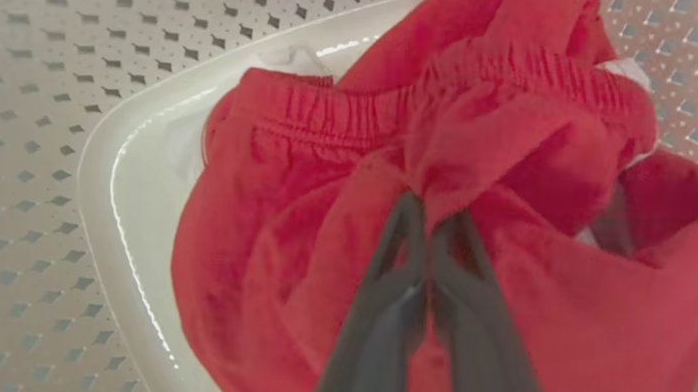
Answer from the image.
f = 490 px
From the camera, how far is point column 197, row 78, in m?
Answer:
0.246 m.
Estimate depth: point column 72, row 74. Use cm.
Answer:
20.1 cm.
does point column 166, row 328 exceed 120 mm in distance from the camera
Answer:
Yes.
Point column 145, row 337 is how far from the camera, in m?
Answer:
0.244 m.
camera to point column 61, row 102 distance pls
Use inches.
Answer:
8.1 in.
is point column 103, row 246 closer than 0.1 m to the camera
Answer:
No.
